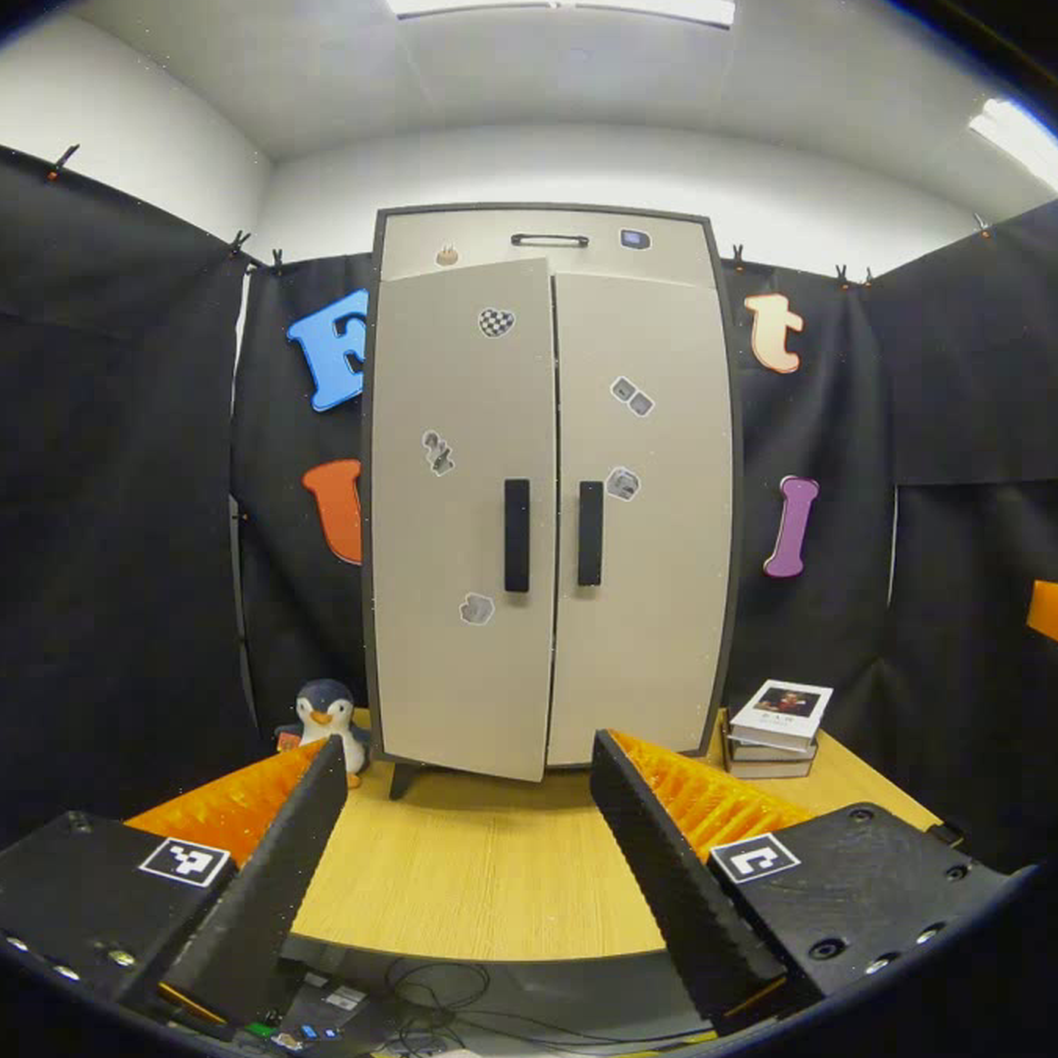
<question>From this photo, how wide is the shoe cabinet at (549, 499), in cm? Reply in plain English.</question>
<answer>The real-world width of the shoe cabinet at (549, 499) is close to 37.4 cm.</answer>
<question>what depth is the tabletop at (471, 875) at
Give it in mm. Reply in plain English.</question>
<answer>The tabletop at (471, 875) is at a depth of 451 mm.</answer>
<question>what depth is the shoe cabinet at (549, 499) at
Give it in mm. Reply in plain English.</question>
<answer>Seen from the camera, the shoe cabinet at (549, 499) lies at a depth of 438 mm.</answer>
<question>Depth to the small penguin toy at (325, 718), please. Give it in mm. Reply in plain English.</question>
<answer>The depth of the small penguin toy at (325, 718) is 616 mm.</answer>
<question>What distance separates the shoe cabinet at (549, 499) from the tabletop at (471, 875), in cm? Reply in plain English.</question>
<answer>As the crow flies, the shoe cabinet at (549, 499) to the tabletop at (471, 875) is 50.0 cm.</answer>
